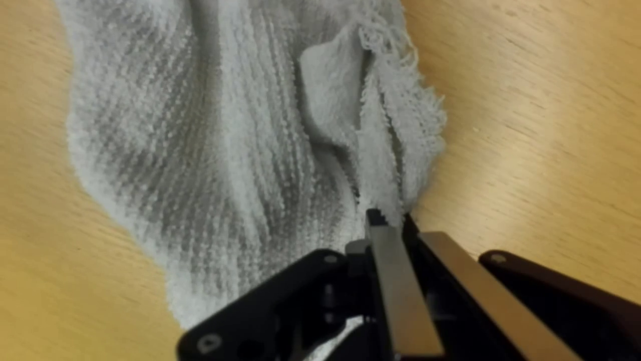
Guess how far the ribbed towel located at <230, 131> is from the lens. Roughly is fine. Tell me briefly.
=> Around 159 millimeters.
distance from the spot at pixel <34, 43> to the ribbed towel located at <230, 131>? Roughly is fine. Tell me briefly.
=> Around 131 millimeters, point to point.
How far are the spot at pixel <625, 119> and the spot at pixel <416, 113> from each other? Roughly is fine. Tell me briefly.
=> roughly 108 millimeters
